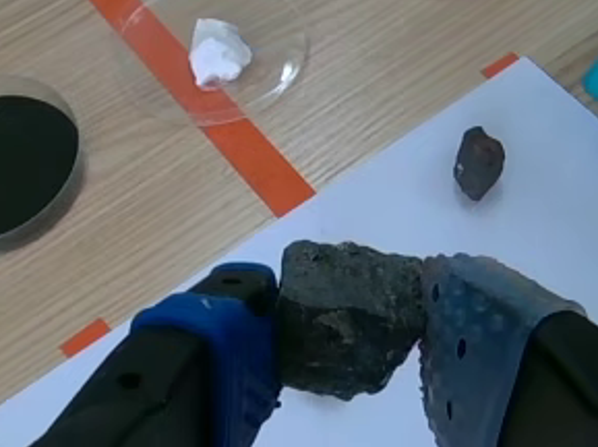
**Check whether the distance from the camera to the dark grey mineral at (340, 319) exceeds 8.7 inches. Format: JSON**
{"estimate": false}

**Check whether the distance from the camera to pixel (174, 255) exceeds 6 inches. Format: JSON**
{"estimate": true}

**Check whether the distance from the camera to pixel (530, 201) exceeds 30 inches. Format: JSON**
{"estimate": false}

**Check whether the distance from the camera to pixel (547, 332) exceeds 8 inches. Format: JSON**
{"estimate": false}

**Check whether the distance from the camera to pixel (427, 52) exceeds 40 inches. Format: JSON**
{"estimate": false}

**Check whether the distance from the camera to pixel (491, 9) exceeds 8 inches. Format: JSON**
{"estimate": true}

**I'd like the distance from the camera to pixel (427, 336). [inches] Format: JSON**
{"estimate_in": 5.5}

